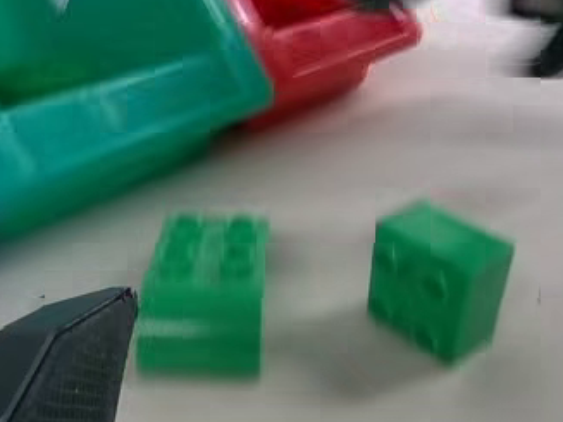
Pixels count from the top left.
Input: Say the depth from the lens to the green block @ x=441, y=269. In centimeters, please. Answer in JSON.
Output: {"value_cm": 17.2}
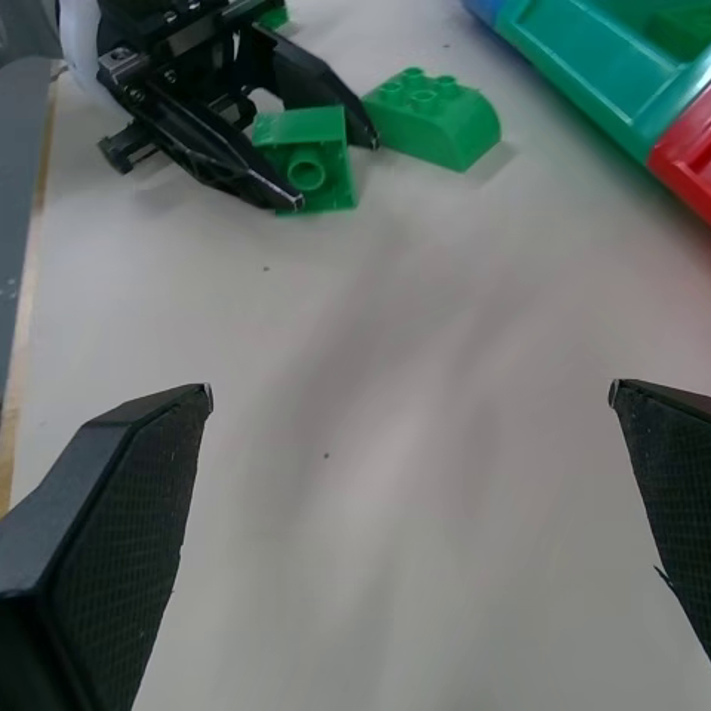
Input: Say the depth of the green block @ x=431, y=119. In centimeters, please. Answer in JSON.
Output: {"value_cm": 22.2}
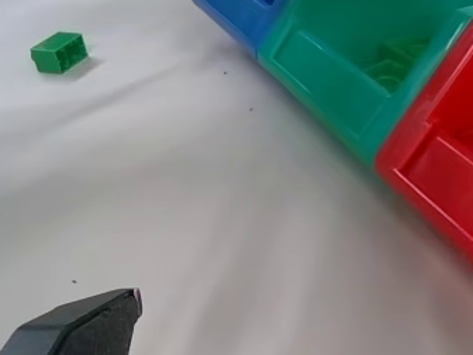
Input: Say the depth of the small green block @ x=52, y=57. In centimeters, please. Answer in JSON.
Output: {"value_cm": 35.2}
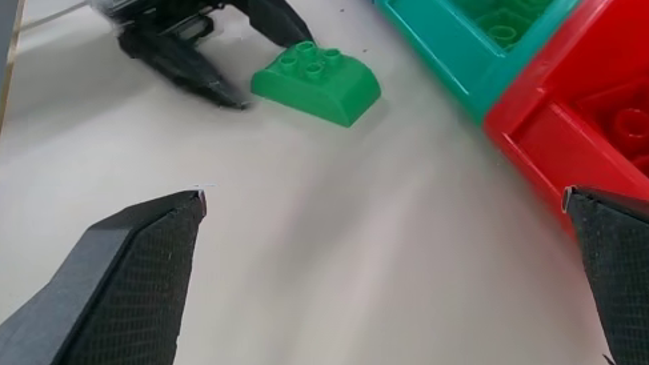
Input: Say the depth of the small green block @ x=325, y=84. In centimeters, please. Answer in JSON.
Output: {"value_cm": 25.4}
